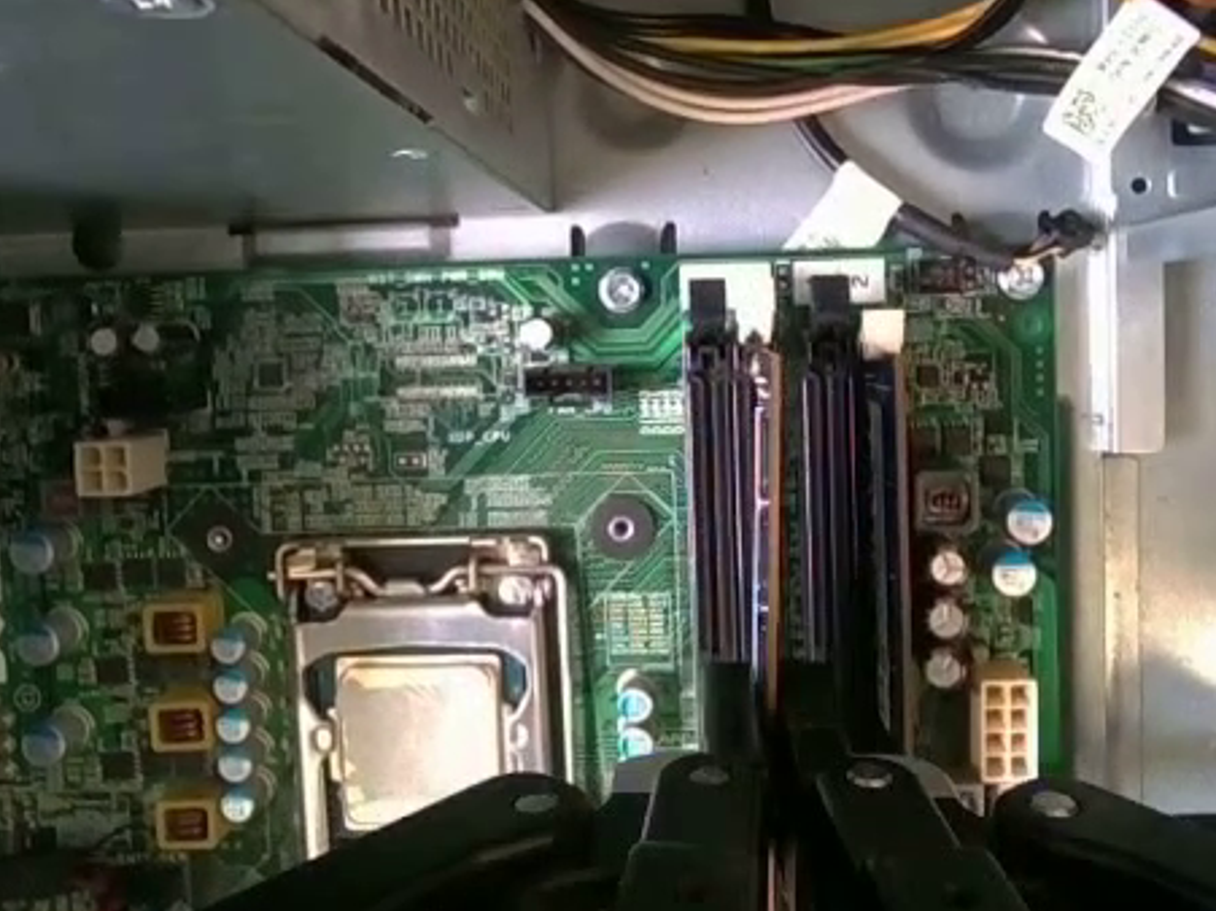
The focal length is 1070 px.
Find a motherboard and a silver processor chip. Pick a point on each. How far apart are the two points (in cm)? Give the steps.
Motherboard: pixel (217, 567), depth ~ 19.7 cm
Silver processor chip: pixel (416, 715), depth ~ 19.3 cm
Offset in the image plane ~ 4.6 cm
Depth offset = 19.7 - 19.3 = 0.4 cm
Total distance = sqrt(offset in the image plane**2 + depth offset**2) = sqrt(4.6**2 + 0.4**2) = 4.6 cm
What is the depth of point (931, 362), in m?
0.194
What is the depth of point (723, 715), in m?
0.137
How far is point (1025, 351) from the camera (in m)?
0.194
